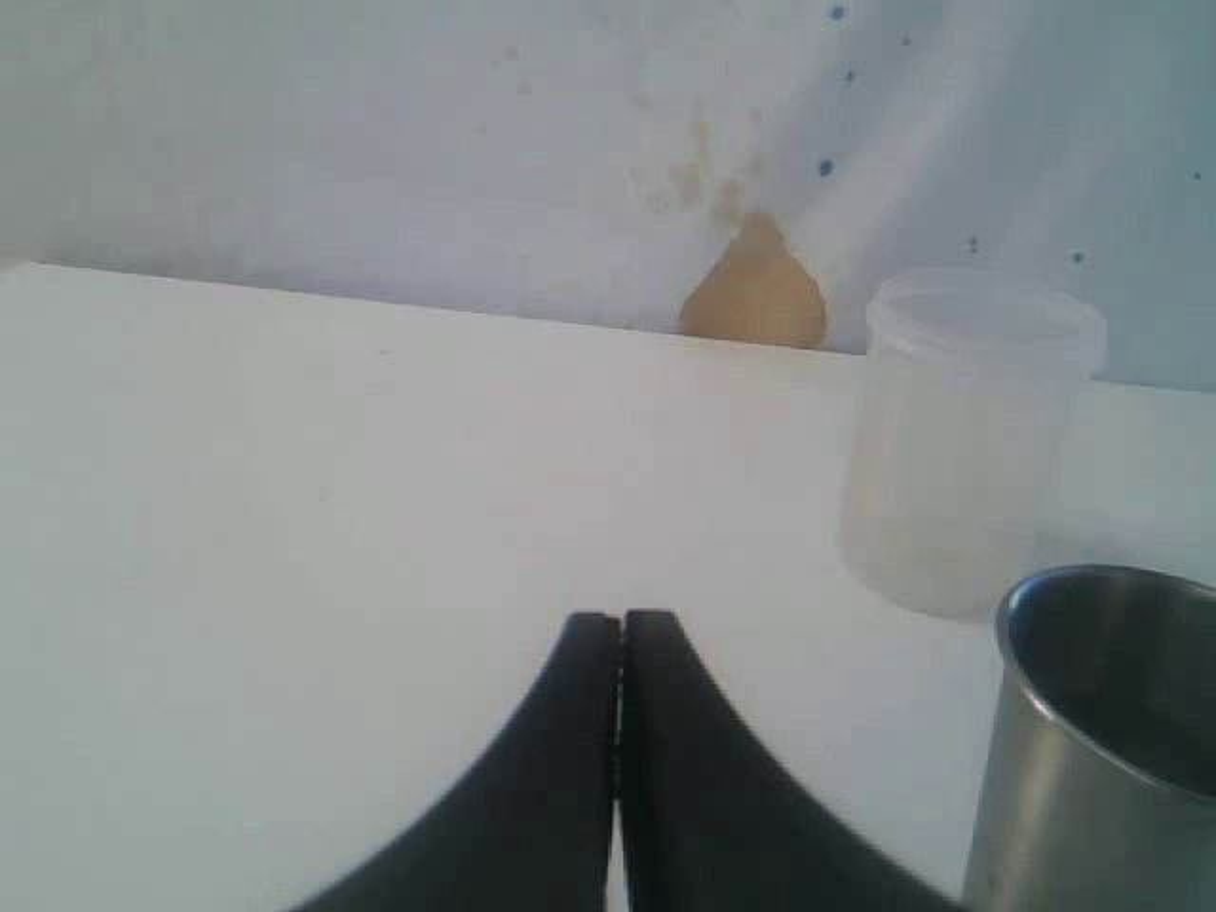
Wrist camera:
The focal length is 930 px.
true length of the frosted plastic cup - 16.1 centimetres.
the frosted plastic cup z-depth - 38.6 centimetres.
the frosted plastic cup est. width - 8.9 centimetres.
